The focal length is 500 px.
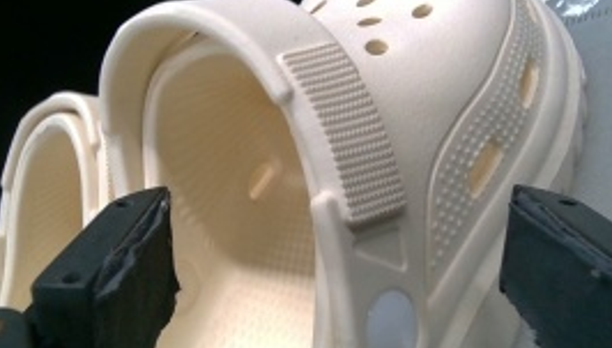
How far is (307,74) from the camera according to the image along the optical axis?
10.1cm

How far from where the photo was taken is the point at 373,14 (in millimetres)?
151

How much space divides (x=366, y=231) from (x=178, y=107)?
7.9cm

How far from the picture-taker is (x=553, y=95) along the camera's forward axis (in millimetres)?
152

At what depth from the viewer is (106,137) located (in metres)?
0.149

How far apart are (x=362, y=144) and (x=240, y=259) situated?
0.084m

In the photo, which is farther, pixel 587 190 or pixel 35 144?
pixel 35 144

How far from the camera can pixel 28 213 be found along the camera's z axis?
20.1cm

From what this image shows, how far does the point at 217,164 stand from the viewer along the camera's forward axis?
0.167 metres

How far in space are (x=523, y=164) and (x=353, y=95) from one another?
0.205 ft

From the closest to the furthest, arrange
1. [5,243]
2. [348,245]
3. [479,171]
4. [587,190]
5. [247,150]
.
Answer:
[348,245] → [479,171] → [587,190] → [247,150] → [5,243]

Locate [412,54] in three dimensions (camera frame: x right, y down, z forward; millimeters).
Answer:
(28, -31, 131)

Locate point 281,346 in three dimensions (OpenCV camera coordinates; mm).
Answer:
(-7, 52, 150)

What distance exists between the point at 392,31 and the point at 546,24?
0.201ft

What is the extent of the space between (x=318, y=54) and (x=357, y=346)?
0.060 metres

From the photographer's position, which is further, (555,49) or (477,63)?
(555,49)

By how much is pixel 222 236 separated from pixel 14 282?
0.330 feet

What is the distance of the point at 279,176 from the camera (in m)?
0.184

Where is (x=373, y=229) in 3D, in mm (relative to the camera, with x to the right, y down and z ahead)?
(13, 11, 98)

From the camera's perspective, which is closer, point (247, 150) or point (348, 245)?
point (348, 245)

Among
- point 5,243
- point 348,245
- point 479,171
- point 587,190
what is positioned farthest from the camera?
point 5,243

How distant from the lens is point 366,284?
9.6 centimetres

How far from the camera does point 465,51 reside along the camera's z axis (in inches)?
5.36
